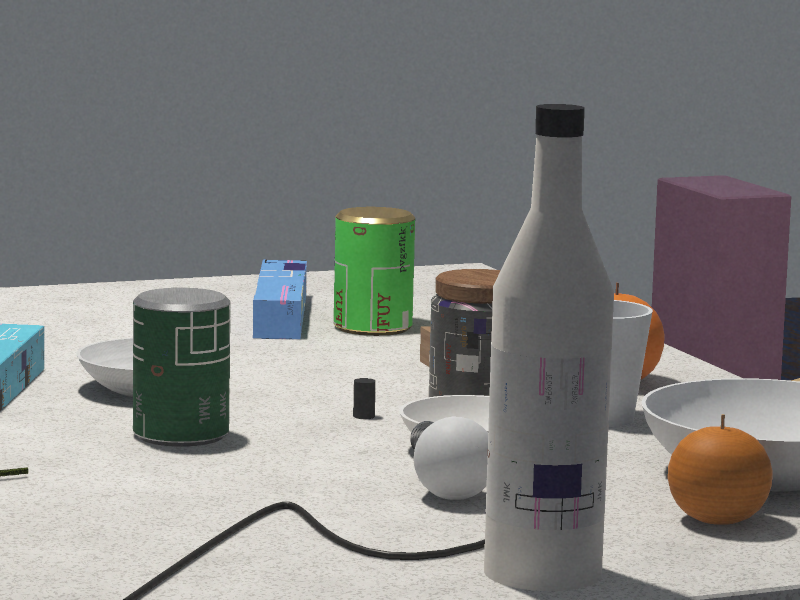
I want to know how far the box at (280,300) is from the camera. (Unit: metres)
2.22
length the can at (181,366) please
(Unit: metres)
0.12
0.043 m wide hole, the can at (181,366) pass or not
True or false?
False.
